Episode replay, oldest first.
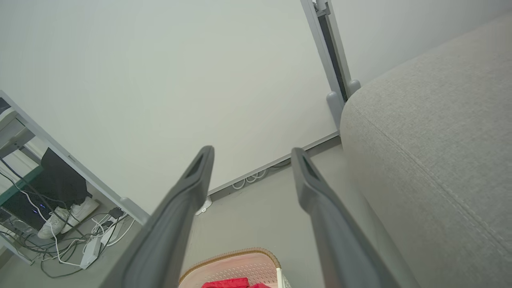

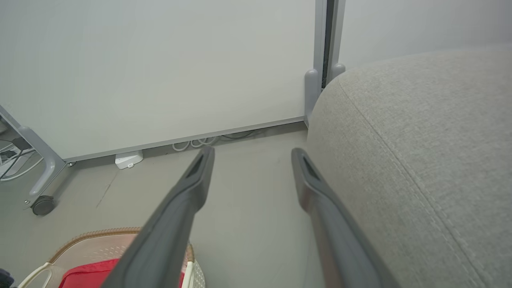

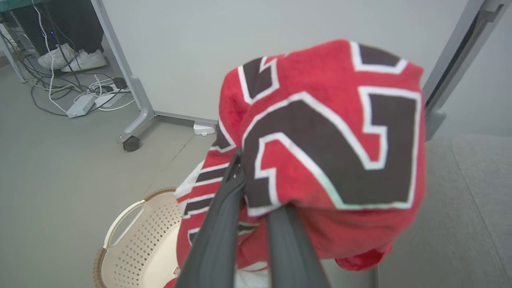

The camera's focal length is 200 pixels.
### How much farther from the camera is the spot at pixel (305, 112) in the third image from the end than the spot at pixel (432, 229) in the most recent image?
0.453 m.

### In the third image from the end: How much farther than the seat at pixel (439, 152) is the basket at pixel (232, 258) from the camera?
About 0.259 m.

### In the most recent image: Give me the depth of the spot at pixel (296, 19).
About 0.474 m.

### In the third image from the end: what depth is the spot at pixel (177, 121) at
About 0.681 m.

